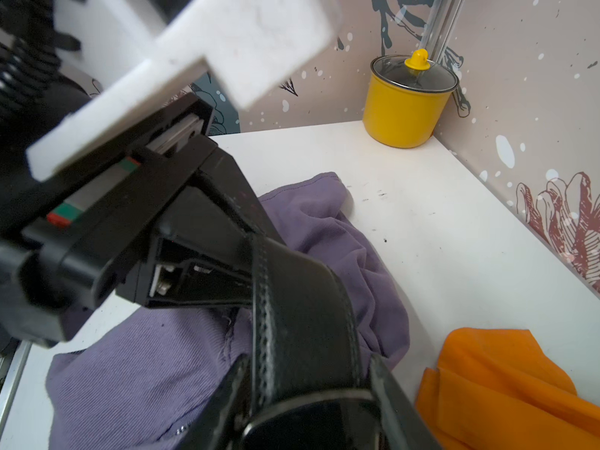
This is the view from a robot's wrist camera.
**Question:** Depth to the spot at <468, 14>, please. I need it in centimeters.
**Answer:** 50.2 cm

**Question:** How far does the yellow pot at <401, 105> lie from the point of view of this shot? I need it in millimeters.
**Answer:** 472 mm

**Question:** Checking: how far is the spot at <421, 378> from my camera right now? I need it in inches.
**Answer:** 10.9 in

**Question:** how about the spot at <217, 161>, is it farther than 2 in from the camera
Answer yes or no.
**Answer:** Yes

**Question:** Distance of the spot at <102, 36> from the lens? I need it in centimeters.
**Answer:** 6.6 cm

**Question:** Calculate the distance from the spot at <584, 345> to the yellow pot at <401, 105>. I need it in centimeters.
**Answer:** 42.4 cm

